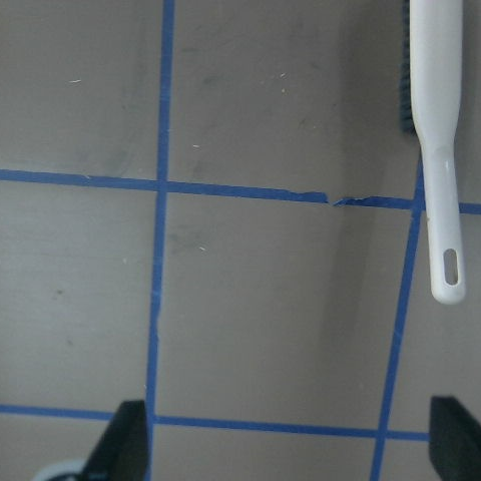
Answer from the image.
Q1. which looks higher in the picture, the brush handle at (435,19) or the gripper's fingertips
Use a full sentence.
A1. In the picture, the brush handle at (435,19) appears higher than the gripper's fingertips.

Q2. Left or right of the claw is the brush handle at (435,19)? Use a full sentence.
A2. To grasp the brush handle at (435,19), the jaws have to slide right.

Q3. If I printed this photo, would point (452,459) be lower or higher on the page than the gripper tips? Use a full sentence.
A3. Point (452,459) is lower in the photo.

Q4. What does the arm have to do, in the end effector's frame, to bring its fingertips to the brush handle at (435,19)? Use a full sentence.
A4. Using the gripper's own axes, the move from the fingertips to the brush handle at (435,19) is 4.9 inches to the right, 8.1 inches up and 8.5 inches forward.

